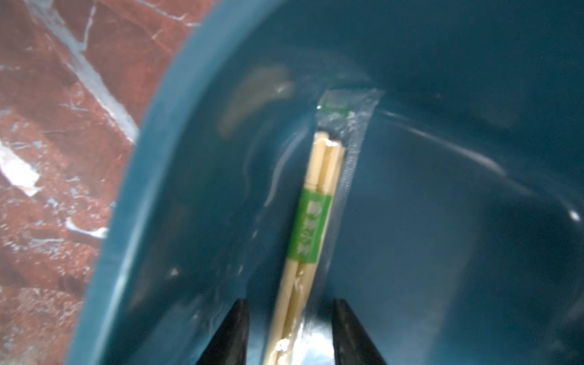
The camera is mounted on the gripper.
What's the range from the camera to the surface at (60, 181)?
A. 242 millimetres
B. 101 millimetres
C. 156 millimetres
B
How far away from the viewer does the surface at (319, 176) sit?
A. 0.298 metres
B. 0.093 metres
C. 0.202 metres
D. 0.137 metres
B
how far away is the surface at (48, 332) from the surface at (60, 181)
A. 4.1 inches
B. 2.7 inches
B
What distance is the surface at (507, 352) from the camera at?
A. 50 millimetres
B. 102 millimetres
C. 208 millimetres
B
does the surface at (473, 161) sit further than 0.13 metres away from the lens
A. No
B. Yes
A
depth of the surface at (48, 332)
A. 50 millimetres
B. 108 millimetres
B
